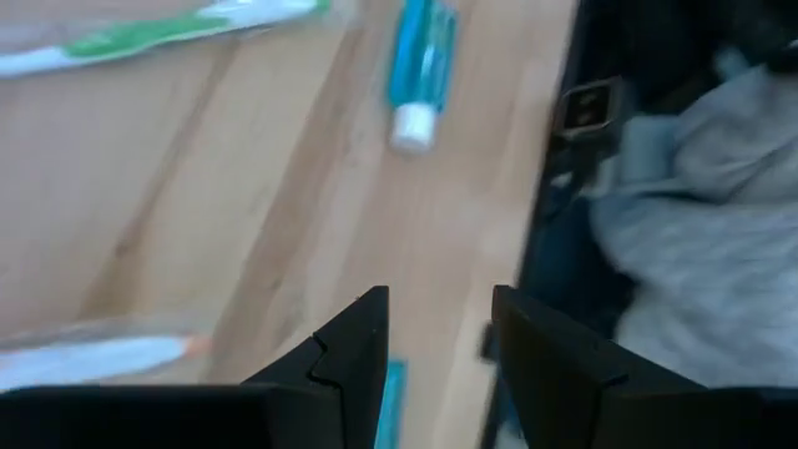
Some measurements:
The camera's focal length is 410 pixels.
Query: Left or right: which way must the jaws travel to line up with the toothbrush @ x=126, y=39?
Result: left
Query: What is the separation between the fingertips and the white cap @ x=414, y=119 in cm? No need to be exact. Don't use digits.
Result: fourteen centimetres
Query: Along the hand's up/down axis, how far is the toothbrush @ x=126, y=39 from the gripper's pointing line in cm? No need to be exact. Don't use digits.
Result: seven centimetres up
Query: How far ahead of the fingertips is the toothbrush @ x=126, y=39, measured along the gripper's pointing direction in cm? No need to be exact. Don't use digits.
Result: seven centimetres
